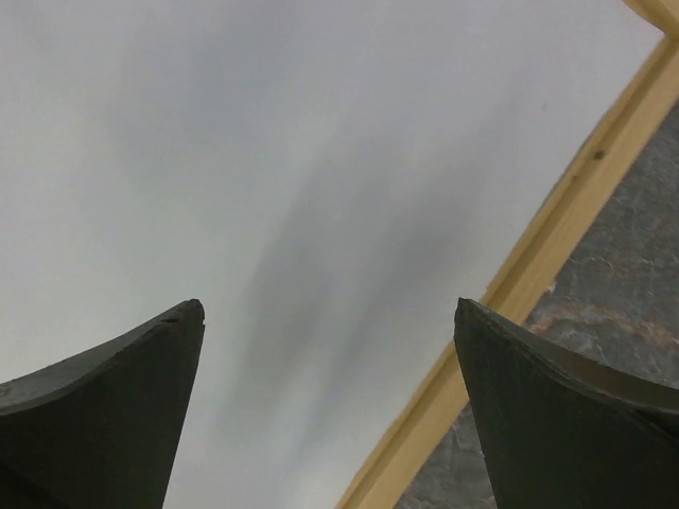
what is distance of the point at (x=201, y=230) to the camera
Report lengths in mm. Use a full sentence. From the viewpoint of this photo, the point at (x=201, y=230) is 195 mm away.
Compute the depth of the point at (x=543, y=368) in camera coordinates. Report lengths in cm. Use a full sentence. The point at (x=543, y=368) lies at roughly 8.9 cm from the camera.
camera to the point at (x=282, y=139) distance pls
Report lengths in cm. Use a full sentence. The distance from the camera to the point at (x=282, y=139) is 20.0 cm.
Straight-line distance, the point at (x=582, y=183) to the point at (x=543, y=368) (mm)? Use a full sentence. The real-world distance between the point at (x=582, y=183) and the point at (x=543, y=368) is approximately 166 mm.
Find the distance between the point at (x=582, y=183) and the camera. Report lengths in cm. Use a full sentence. From where the picture was taken, the point at (x=582, y=183) is about 22.4 cm away.
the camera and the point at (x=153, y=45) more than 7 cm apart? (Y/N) Y
